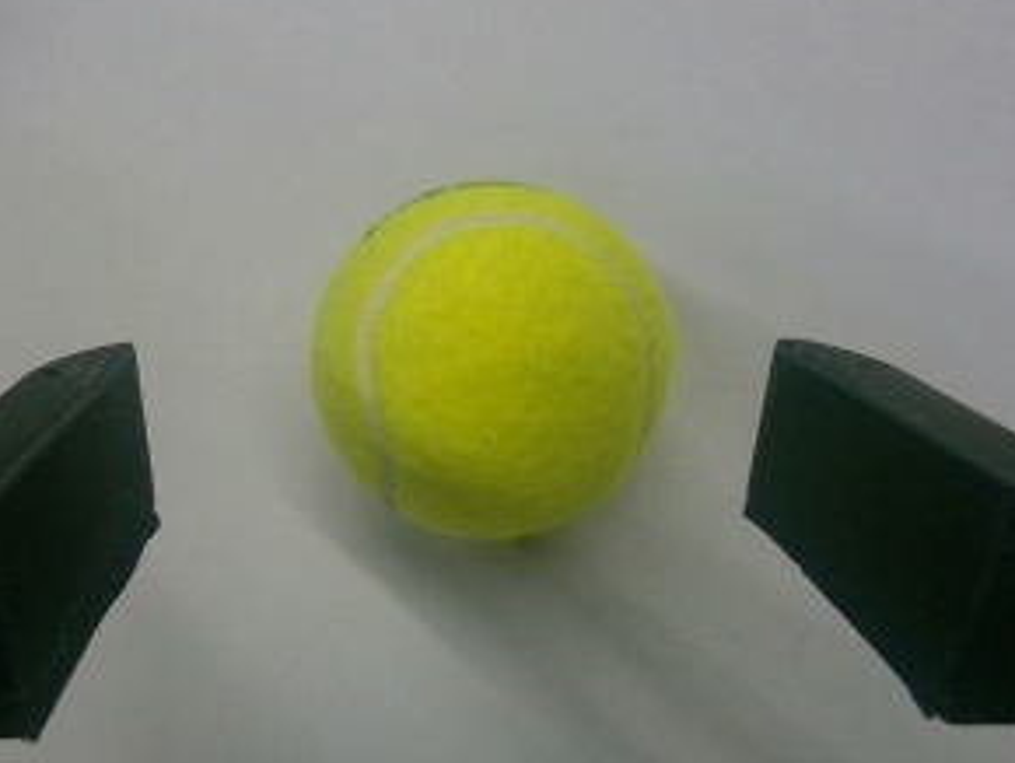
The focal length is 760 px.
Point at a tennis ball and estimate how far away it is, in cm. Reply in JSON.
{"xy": [495, 358], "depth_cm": 11.1}
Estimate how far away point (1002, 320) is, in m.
0.16
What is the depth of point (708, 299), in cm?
17.7
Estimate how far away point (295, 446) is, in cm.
18.1
